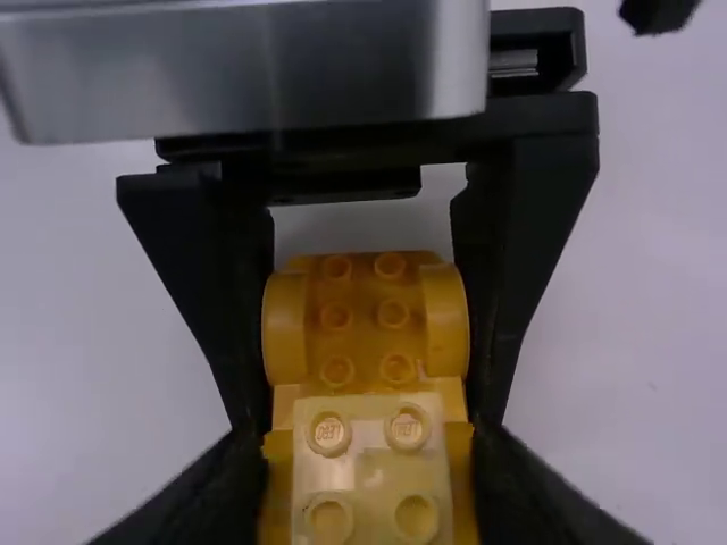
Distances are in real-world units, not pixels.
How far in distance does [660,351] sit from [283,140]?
0.140 metres

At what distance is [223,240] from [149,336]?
0.075 metres

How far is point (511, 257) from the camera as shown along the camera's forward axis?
0.326ft

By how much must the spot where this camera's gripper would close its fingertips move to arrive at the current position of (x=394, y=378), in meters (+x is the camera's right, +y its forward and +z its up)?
(0.007, 0.016, 0.010)

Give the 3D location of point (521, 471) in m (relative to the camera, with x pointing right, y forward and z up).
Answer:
(0.024, 0.067, -0.029)

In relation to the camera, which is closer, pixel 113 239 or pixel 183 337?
pixel 183 337

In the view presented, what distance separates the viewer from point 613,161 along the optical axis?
0.196 meters

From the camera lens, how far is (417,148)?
0.315 feet

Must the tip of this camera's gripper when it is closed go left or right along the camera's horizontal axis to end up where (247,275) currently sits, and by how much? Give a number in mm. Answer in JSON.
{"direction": "left", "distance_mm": 30}

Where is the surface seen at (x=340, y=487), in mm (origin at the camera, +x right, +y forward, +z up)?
(-5, 85, -40)

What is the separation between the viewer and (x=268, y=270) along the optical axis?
0.136 meters

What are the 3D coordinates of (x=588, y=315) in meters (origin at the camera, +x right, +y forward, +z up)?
(0.079, 0.156, -0.013)

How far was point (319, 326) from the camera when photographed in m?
0.114

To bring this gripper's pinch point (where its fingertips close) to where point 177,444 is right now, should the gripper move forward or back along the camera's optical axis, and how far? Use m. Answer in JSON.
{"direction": "forward", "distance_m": 0.039}

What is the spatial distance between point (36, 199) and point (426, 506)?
0.197 meters

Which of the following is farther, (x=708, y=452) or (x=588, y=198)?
(x=588, y=198)

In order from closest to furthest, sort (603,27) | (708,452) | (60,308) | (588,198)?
1. (708,452)
2. (60,308)
3. (588,198)
4. (603,27)

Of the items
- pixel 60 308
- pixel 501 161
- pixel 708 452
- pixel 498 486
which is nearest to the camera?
pixel 498 486

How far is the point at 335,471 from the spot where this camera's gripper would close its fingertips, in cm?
1.1

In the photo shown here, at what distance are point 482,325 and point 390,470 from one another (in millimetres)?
43

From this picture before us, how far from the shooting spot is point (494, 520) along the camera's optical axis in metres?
0.078

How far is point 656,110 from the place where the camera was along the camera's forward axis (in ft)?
0.705

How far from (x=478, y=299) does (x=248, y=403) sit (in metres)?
0.064

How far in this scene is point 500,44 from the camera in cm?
9.8

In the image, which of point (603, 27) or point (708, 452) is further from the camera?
point (603, 27)

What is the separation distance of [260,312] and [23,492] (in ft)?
0.290

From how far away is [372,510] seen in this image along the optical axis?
8.4 cm
